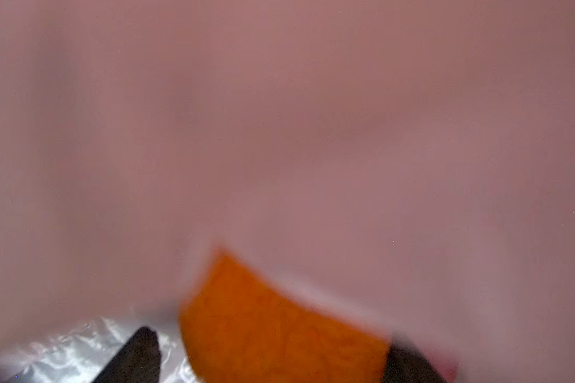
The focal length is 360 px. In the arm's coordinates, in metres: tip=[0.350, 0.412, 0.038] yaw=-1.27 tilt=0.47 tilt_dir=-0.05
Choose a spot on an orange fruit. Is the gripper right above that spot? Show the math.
Orange fruit: at (284, 364)
Where the gripper would land: (268, 344)
Offset right in the image: about 0.001 m
Offset up in the image: about 0.004 m
Image right, in the arm's axes = (cos(yaw), sin(yaw)) = (cos(-1.27), sin(-1.27)) = (0.296, -0.955)
Image up, in the arm's axes = (-sin(yaw), cos(yaw)) = (0.955, 0.296)
Move = offset right * image right + offset up * image up = 0.001 * (0.296, -0.955) + 0.004 * (0.955, 0.296) = (0.004, 0.000) m
New position = tip + move = (0.350, 0.412) + (0.004, 0.000) = (0.354, 0.412) m
Distance to move = sqrt(0.004^2 + 0.000^2) = 0.004 m
Lined up (within 0.02 m)? 0.004 < 0.02, so yes
